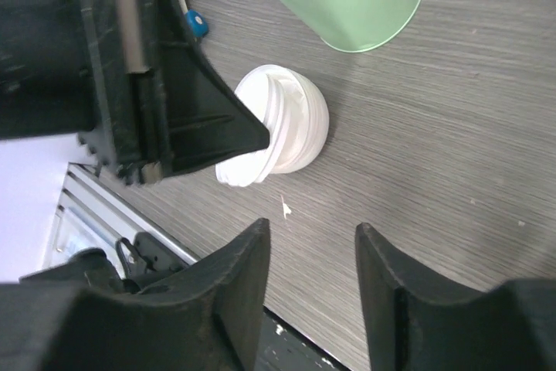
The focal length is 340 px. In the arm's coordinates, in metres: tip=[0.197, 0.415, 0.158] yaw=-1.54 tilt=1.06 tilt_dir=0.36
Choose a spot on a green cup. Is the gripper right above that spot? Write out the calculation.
Green cup: pixel (355, 25)
Where the gripper would land: (401, 226)
Gap right in the image ≈ -0.017 m
Gap up in the image ≈ 0.154 m
Image right, in the arm's axes = (cos(yaw), sin(yaw)) = (cos(-1.54), sin(-1.54)) = (0.031, -1.000)
Image up, in the arm's axes = (-sin(yaw), cos(yaw)) = (1.000, 0.031)
Move = gap right × image right + gap up × image up = -0.017 × (0.031, -1.000) + 0.154 × (1.000, 0.031) = (0.153, 0.022) m
Goal = tip + move = (0.197, 0.415) + (0.153, 0.022) = (0.350, 0.437) m
Distance to move = √(0.153² + 0.022²) = 0.155 m
Lined up (within 0.02 m)? 0.155 ≥ 0.02, so no
